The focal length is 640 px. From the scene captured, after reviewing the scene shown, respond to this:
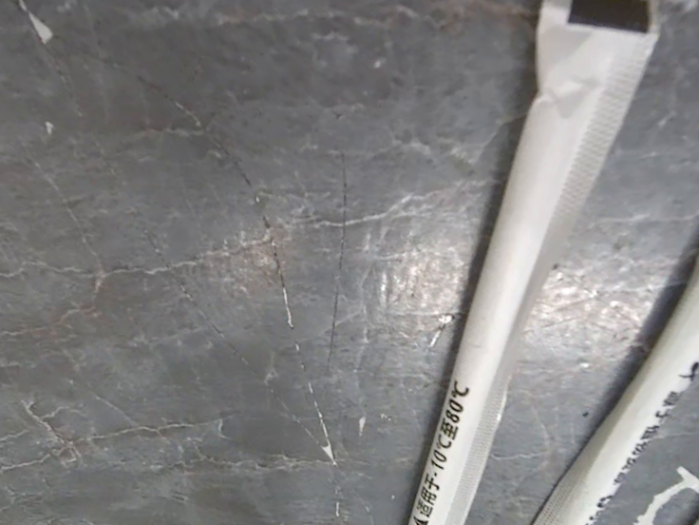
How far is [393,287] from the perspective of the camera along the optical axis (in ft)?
0.403

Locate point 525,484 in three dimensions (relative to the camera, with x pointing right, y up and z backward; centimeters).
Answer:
(3.9, -4.8, -15.1)

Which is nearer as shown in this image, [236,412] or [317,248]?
[317,248]

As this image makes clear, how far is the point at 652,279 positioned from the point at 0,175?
0.394 ft

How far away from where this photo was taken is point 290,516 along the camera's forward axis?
165 millimetres

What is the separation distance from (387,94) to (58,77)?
2.17 inches

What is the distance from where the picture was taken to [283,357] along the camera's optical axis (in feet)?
0.442

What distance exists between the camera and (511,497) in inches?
6.07

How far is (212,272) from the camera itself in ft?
0.406

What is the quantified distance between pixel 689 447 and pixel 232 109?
0.113 metres

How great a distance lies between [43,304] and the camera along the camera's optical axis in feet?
0.431

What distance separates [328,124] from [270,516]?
0.105 meters

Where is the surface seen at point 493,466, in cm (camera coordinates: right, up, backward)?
(3.2, -4.3, -14.9)

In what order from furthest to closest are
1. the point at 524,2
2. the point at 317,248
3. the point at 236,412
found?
1. the point at 236,412
2. the point at 317,248
3. the point at 524,2

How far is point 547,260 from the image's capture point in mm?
107

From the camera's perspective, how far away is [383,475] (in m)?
0.153

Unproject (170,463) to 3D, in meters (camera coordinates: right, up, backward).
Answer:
(-0.046, -0.048, -0.158)

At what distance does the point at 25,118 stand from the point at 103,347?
5.1 centimetres

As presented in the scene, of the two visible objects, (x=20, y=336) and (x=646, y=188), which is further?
(x=20, y=336)

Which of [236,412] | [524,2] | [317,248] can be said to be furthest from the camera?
[236,412]

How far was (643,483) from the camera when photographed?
0.148m
